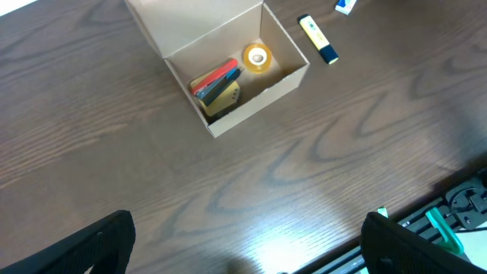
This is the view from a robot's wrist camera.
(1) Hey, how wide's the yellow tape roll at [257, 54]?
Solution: about 5.4 centimetres
